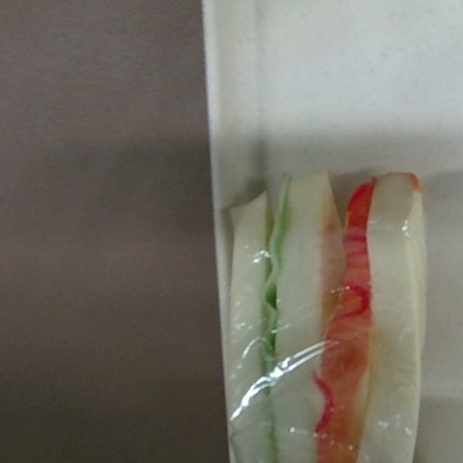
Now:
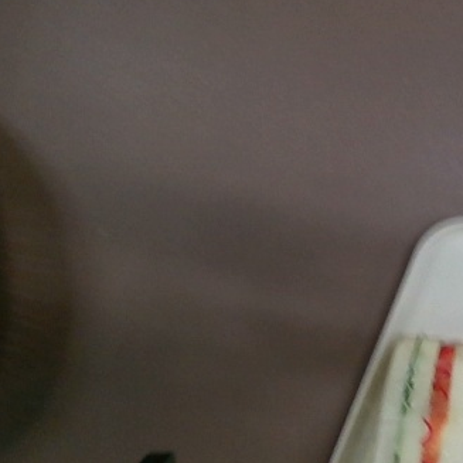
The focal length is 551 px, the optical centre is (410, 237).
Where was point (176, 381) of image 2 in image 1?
out of view
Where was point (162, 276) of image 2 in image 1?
out of view
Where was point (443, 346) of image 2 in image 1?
[343, 182]
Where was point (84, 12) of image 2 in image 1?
out of view
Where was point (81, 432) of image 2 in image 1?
out of view
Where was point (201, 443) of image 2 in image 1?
out of view
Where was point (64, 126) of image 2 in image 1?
out of view
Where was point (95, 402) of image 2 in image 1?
out of view
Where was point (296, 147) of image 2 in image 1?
out of view
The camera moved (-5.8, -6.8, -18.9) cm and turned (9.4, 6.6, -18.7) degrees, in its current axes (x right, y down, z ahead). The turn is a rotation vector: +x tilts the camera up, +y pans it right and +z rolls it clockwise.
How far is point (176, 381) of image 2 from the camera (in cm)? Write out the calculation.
Same point in image 1: out of view, so can't triangulate
Depth by eye: about 36.8 cm
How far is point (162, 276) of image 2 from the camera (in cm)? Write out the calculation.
Same point in image 1: out of view, so can't triangulate
Depth by eye: about 36.2 cm
